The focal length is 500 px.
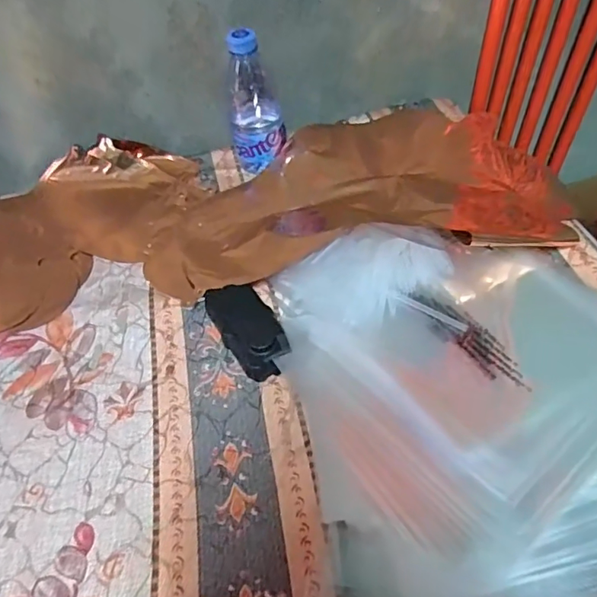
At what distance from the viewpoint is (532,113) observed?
0.719 m

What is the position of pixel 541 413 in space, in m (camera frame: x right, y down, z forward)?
(0.180, 0.085, 0.369)

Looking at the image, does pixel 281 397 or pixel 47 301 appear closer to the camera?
pixel 281 397

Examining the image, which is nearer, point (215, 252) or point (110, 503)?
point (110, 503)

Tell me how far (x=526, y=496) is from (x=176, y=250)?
0.405 m

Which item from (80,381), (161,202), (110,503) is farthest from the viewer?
(161,202)

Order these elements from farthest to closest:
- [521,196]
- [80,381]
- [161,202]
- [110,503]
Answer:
[161,202], [521,196], [80,381], [110,503]

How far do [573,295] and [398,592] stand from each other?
29.4 cm

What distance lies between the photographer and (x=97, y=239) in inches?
22.77

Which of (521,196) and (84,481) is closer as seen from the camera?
(84,481)

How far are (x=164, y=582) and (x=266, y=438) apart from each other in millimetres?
123

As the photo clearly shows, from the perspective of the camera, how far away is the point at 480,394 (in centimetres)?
38.2

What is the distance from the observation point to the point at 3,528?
14.93 inches

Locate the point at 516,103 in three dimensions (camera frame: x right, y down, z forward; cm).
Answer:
(30.7, -27.4, 70.3)

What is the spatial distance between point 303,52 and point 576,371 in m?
0.459

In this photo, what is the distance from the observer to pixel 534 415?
1.209ft

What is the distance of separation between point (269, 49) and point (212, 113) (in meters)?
0.103

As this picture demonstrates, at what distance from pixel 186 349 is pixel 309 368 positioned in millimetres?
128

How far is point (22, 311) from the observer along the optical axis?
519 mm

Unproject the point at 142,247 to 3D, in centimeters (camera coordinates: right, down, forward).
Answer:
(-17.6, -5.7, 56.1)

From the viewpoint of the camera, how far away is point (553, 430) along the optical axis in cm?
36.1

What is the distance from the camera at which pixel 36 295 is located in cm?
52.9

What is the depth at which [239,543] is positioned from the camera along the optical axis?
14.14 inches
